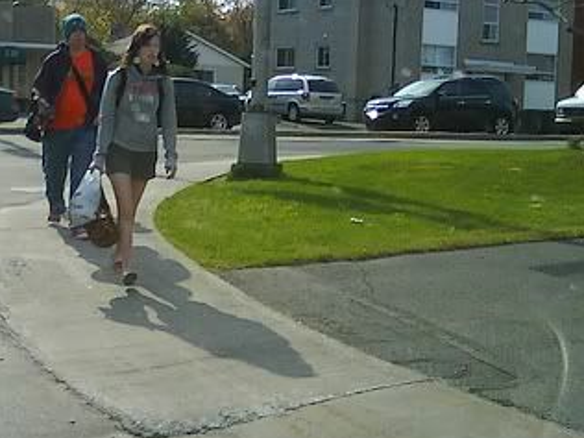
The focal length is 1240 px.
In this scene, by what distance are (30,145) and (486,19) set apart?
3473cm

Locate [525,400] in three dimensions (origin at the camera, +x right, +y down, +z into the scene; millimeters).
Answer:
(1150, 895, 6235)

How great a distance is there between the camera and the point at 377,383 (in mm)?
6451

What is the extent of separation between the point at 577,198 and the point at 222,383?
7.89 m

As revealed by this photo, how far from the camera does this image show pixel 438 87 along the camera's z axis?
36.1m

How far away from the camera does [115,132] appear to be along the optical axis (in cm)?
878

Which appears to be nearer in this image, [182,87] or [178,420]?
[178,420]

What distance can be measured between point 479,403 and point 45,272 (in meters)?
3.91

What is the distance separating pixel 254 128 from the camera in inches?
567

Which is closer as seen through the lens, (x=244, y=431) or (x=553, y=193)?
(x=244, y=431)

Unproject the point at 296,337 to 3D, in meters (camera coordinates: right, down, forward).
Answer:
(0.03, 0.69, 7.31)

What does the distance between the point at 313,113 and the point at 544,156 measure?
2347cm

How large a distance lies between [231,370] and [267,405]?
61 cm

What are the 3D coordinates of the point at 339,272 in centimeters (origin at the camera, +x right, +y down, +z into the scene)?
(34, 39, 901)

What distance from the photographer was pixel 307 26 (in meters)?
53.8

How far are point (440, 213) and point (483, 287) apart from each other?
10.4ft

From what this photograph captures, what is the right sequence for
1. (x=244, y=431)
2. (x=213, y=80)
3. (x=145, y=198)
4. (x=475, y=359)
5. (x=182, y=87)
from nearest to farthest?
(x=244, y=431) < (x=475, y=359) < (x=145, y=198) < (x=182, y=87) < (x=213, y=80)

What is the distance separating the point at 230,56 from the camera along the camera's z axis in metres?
68.1

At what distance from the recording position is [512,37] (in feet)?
180

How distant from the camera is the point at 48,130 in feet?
35.5

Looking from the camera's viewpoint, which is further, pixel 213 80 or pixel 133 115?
pixel 213 80

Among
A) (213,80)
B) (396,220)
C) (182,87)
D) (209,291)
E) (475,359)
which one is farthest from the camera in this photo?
(213,80)

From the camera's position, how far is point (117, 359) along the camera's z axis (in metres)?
6.79
